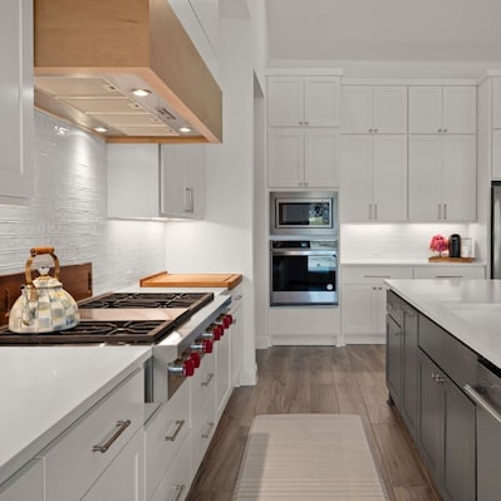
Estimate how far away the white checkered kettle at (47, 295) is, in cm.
182.7
